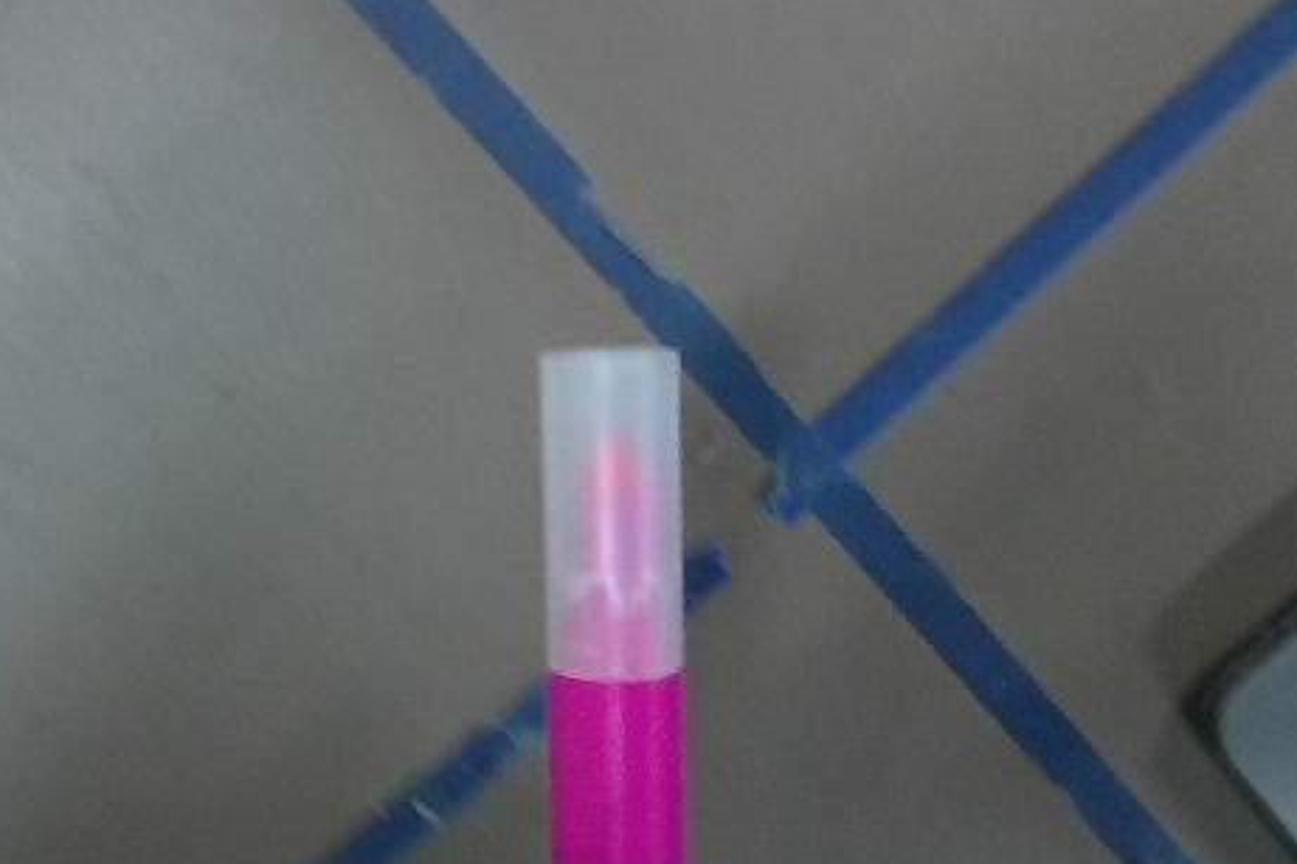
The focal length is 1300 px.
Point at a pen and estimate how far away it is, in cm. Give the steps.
Position in the image: (609, 401)
Edge pixels: (551, 757), (683, 754)
Apparent size = sqrt((683 - 551)**2 + (757 - 754)**2) = 132 px
Actual size ~ 1.5 cm
Depth = focal length * actual size / apparent size = 1300 * 1.5 / 132 = 14.8 cm
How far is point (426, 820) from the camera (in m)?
0.233
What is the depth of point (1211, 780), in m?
0.243
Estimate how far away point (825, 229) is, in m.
0.225
